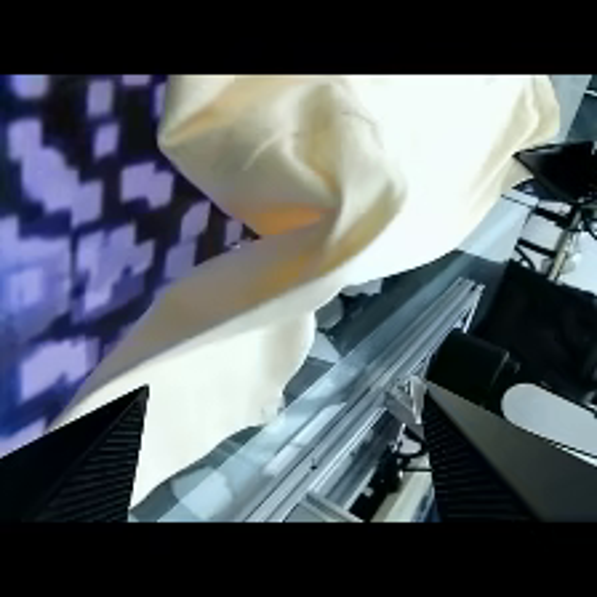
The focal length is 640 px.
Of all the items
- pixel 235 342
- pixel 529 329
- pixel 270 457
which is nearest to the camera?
pixel 235 342

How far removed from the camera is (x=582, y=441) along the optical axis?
657 mm

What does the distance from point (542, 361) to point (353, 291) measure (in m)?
1.588

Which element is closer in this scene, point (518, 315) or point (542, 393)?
point (542, 393)

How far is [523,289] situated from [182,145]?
176.4 centimetres

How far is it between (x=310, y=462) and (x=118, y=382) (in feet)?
0.947

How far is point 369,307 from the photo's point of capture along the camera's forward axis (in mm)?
512

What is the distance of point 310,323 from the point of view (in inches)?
14.95

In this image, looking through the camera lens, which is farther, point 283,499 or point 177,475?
point 283,499

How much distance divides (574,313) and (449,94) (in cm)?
151.3

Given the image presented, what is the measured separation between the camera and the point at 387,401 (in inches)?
24.20

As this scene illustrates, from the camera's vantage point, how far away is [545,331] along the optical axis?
1.840 metres

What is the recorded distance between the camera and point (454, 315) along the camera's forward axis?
799 millimetres

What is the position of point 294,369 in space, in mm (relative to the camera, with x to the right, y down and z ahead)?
(10, 37, 393)

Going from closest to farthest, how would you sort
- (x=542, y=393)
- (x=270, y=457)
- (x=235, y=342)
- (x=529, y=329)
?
(x=235, y=342)
(x=270, y=457)
(x=542, y=393)
(x=529, y=329)

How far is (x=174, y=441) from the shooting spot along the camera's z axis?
30.6 centimetres

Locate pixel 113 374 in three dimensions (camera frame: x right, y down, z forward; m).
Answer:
(-0.065, 0.026, 0.253)

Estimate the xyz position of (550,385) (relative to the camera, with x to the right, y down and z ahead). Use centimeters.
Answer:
(80.1, 22.6, 188.2)

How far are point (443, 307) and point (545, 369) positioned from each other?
1.249 m

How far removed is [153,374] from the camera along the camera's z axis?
26.6cm

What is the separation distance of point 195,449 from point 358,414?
0.279 meters

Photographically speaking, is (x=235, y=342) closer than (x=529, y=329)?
Yes

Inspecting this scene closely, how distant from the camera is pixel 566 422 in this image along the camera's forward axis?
67.2 cm
